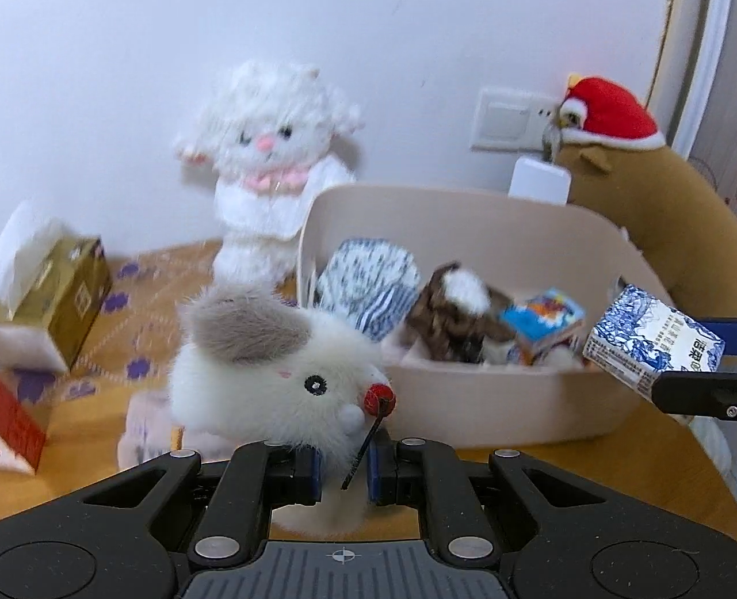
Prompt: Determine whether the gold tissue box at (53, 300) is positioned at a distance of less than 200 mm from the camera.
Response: nope

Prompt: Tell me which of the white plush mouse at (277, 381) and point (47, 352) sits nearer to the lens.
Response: white plush mouse at (277, 381)

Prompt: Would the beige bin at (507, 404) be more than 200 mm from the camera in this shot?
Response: yep

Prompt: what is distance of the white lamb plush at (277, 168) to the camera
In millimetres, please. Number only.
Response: 352

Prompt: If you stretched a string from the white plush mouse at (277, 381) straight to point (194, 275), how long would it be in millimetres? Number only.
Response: 367

